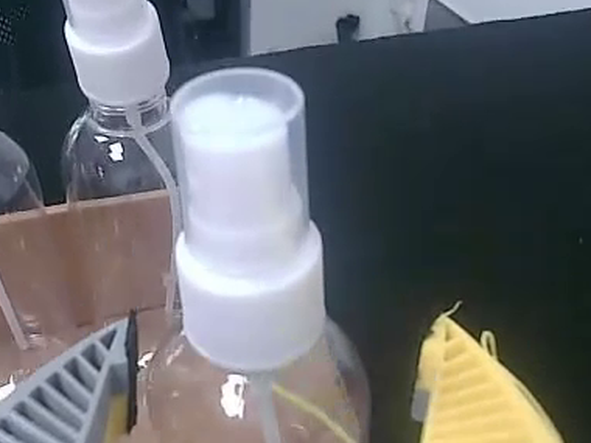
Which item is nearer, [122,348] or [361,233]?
[122,348]

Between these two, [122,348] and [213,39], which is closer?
[122,348]

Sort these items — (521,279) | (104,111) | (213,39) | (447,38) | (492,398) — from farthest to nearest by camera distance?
(213,39)
(447,38)
(521,279)
(104,111)
(492,398)

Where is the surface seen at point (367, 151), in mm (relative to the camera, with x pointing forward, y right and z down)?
(361, 36, -35)

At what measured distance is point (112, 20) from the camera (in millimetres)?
145

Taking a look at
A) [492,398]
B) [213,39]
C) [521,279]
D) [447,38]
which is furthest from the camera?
[213,39]

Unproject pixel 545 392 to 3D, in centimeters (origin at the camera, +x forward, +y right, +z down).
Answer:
(25.1, 8.4, 5.8)

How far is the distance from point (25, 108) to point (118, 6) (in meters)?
0.26

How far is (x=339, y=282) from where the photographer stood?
0.29 metres

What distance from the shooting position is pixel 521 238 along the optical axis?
0.32 metres

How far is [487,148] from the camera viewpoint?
0.37 m

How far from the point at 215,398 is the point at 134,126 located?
7.8 cm

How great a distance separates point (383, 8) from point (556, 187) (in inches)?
55.91

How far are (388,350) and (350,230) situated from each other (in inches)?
2.79

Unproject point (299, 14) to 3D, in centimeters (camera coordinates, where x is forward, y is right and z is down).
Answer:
(165.7, 0.8, -48.0)

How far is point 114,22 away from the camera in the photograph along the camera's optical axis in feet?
0.48

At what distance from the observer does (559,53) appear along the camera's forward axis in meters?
0.43

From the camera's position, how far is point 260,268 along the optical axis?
0.10 meters

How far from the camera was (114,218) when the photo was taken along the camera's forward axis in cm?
18.4

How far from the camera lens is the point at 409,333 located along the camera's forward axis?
0.890 feet

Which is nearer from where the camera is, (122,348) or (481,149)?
(122,348)

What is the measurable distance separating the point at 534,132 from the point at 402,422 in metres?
0.20

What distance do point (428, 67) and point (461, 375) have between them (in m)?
0.33
